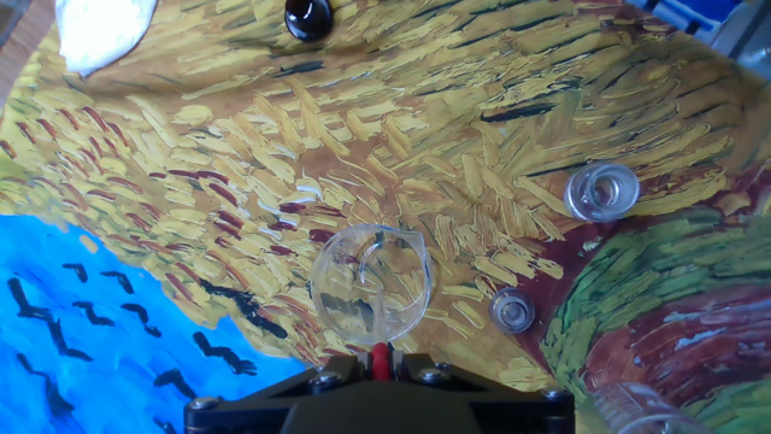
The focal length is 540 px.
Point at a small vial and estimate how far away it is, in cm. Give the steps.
Position in the image: (604, 187)
Endpoints: (565, 193), (639, 193)
Apparent size = 639 - 565 = 74 px
Real size ≈ 5.9 cm
Depth = focal length × real size / apparent size = 540 × 5.9 / 74 = 43.1 cm
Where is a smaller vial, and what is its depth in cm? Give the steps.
Position in the image: (512, 311)
Endpoints: (495, 294), (528, 327)
Apparent size = √((528 - 495)² + (327 - 294)²) = 47 px
Real size ≈ 3.8 cm
Depth = focal length × real size / apparent size = 540 × 3.8 / 47 = 43.7 cm
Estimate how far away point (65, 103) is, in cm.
53.4
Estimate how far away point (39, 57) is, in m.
0.537
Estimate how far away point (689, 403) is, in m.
0.447
